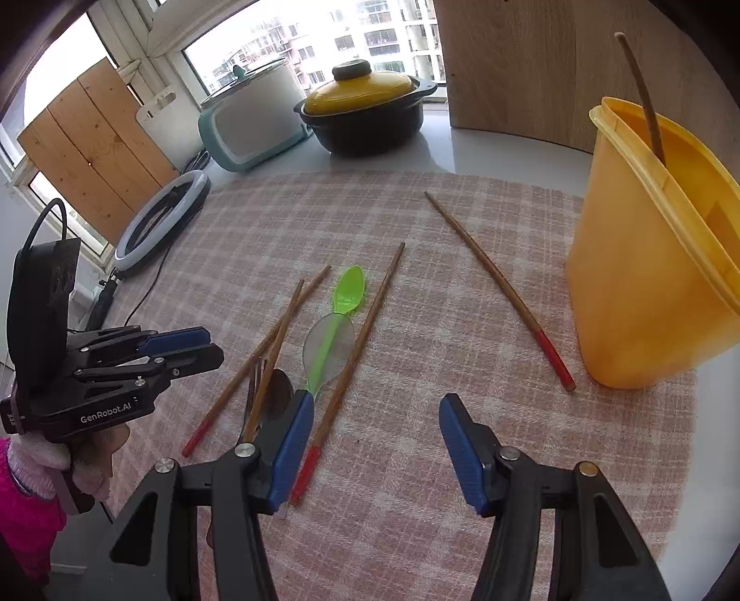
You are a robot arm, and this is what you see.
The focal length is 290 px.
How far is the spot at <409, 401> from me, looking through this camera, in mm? 182 mm
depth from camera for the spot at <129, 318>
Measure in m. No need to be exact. 0.31 m
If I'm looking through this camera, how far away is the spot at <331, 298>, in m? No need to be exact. 0.23 m
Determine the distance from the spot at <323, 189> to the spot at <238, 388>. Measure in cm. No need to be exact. 24 cm
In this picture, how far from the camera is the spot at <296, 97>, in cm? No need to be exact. 35 cm
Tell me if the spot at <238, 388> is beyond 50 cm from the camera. no
